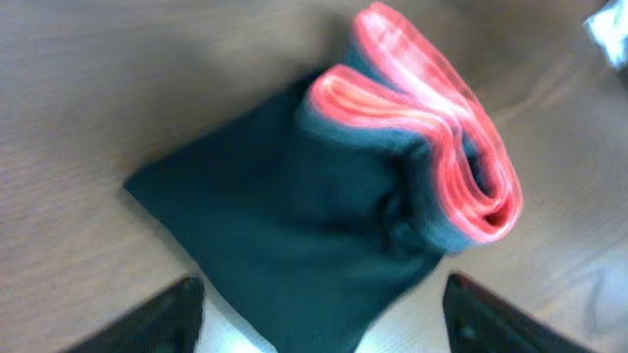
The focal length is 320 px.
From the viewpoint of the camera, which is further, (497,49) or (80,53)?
(497,49)

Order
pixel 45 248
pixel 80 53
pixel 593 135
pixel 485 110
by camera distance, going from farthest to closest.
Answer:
pixel 593 135 > pixel 485 110 > pixel 80 53 > pixel 45 248

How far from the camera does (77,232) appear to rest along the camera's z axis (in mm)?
213

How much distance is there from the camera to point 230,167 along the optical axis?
0.24 meters

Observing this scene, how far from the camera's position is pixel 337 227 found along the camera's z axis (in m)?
0.25

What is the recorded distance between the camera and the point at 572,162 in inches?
13.07

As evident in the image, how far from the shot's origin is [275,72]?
0.27 m

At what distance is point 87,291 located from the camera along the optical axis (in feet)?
0.69

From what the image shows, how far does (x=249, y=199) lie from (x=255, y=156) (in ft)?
0.11

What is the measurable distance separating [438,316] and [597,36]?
1.237 ft

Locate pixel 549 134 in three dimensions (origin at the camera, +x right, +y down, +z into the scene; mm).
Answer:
(244, -44, 330)

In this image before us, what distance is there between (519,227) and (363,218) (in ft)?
0.54

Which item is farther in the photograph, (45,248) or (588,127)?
(588,127)

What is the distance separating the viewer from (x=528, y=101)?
0.33 m

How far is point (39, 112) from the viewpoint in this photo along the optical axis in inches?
8.60

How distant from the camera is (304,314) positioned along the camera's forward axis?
233 mm

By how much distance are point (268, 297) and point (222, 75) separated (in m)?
0.17

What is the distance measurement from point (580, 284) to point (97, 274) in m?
0.42

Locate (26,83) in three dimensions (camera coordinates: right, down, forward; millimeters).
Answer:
(-202, -65, 219)

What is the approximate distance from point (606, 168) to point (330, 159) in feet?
1.04

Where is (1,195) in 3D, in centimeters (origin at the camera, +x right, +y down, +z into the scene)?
(-20.5, 1.2, 20.6)

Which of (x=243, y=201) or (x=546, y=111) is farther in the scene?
(x=546, y=111)

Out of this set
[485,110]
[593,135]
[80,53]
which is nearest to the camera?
[80,53]
